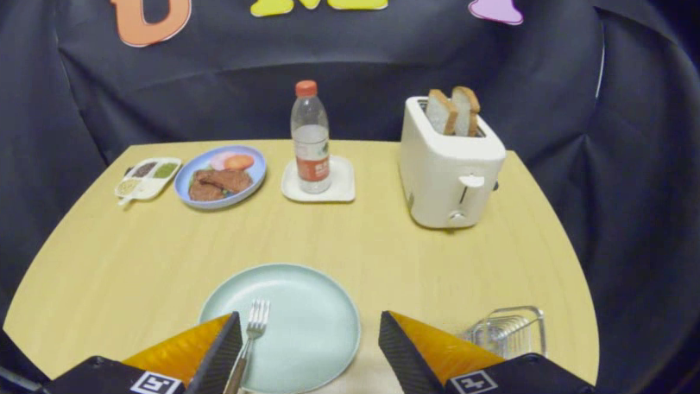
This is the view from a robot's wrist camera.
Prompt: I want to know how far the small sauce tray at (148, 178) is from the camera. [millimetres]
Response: roughly 522 millimetres

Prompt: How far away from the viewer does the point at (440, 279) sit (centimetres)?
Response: roughly 37.8 centimetres

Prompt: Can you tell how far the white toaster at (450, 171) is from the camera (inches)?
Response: roughly 14.3 inches

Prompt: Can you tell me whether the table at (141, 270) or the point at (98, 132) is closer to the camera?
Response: the table at (141, 270)

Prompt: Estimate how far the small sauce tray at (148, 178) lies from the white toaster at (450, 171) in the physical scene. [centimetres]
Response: roughly 62.4 centimetres

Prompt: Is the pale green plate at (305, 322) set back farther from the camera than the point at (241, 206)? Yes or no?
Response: no

